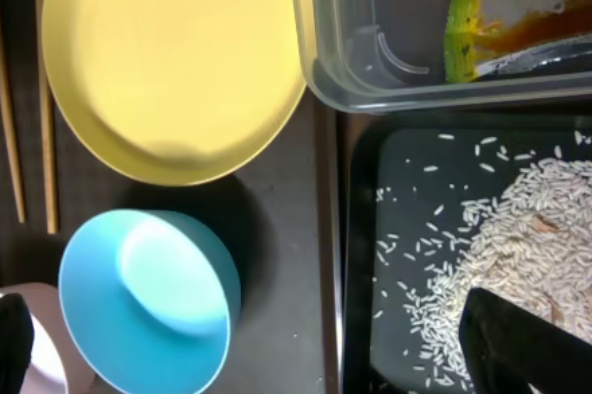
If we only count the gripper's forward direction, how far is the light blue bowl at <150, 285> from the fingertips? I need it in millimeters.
The light blue bowl at <150, 285> is 175mm ahead.
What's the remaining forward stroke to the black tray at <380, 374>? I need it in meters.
0.112m in the pointing direction.
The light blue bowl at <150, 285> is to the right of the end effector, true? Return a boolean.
false
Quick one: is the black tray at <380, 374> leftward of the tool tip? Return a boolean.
false
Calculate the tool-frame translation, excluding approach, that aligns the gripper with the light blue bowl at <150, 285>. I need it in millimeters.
Shift 62mm left and 130mm down.
